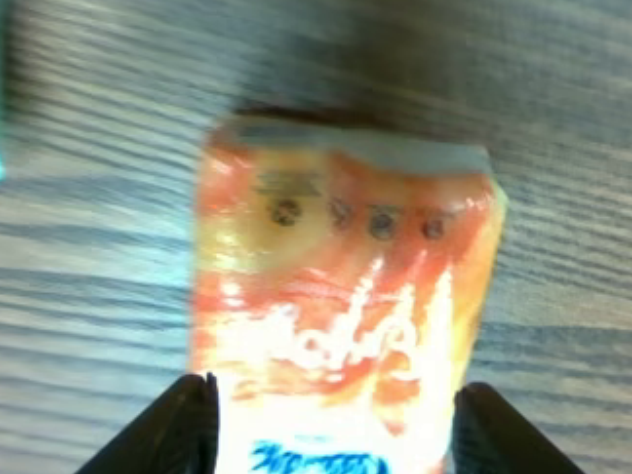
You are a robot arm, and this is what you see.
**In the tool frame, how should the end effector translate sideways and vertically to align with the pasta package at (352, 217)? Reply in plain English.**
The in-plane displacement from the gripper axis to the pasta package at (352, 217) amounts to 0.3 cm right and 2.2 cm up.

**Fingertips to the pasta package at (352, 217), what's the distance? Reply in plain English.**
The pasta package at (352, 217) sits 3.0 cm from the gripper's fingertips.

